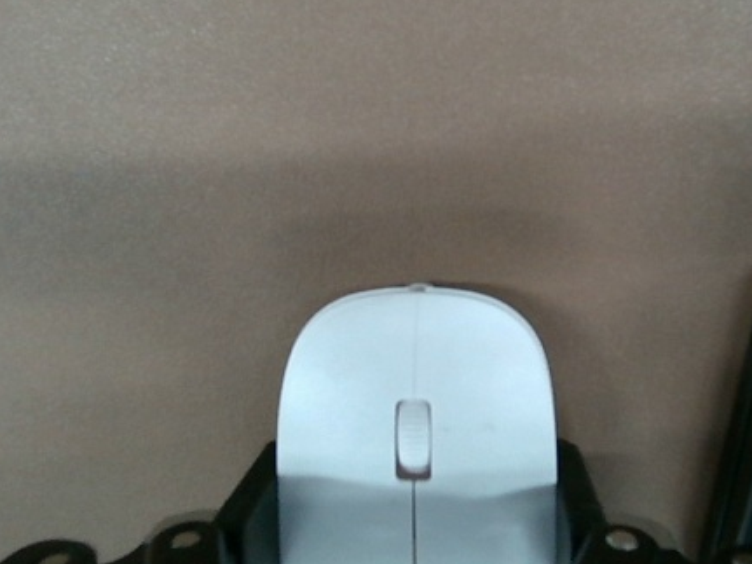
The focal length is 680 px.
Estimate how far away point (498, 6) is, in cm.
13.3
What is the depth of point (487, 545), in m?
0.13
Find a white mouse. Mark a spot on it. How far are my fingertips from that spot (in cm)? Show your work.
Where the fingertips would meet: pixel (422, 504), depth ≈ 16.4 cm
White mouse: pixel (417, 419), depth ≈ 13.1 cm
Ahead = object depth - fingertip depth = 13.1 - 16.4 = -3.3 cm
Right of the fingertips ≈ 0.1 cm
Down from the fingertips ≈ -2.9 cm
Distance = sqrt(ahead^2 + right^2 + down^2) = sqrt((-3.3)^2 + 0.1^2 + (-2.9)^2) = 4.4 cm
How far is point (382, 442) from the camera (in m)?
0.13
